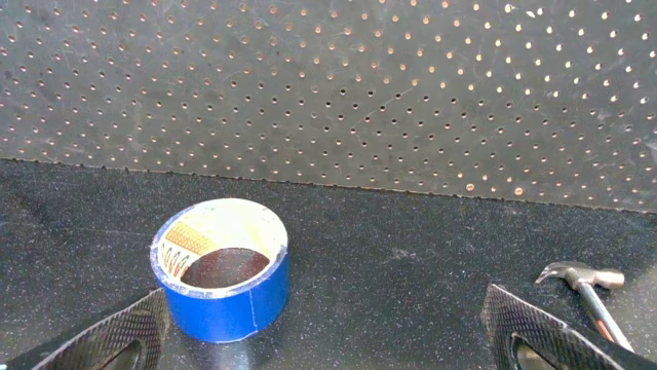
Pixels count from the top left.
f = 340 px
Q: Exercise: find the lateral displacement from the fingertips to the blue tape roll located at (221, 269).
1: 4 inches left
2: 4 inches right
A: 1
Q: lateral delta fingertips to the hammer located at (587, 290)
1: 7 inches left
2: 7 inches right
A: 2
Q: How far must I push the gripper forward so the fingertips line up with the blue tape roll located at (221, 269)?
1: 9 inches
2: 17 inches
3: 2 inches
4: 5 inches
A: 4
Q: In the approach direction, what's the distance between the fingertips and the hammer located at (587, 290)?
1: 4 inches
2: 2 inches
3: 9 inches
A: 1
